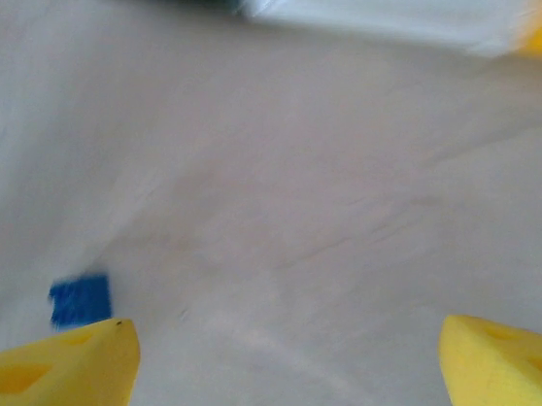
Using depth, how far is the brick @ <80, 300> from point <124, 130>? In inches, please. Roughly is fine. -> That's roughly 5 in.
Using depth, how far is point <416, 277> from point <154, 228>? In inches, please. Roughly is fine. -> That's roughly 6 in.
Using depth, how far is point <48, 92> from point <478, 251>? In inches, please. Roughly is fine. -> That's roughly 13 in.
Using depth, how far is point <474, 390> from point <280, 207>? In inches, please. Roughly is fine. -> That's roughly 6 in.
Seen from the camera, which is farther off, point <154, 228> or point <48, 92>? -> Looks like point <48, 92>.
Determine whether the brick @ <80, 300> is positioned at a distance of less than 20 in from the camera. -> Yes.
Could you estimate how far point <124, 130> is from the camera? In inches, please. Roughly is fine. -> Point <124, 130> sits about 10 in away.
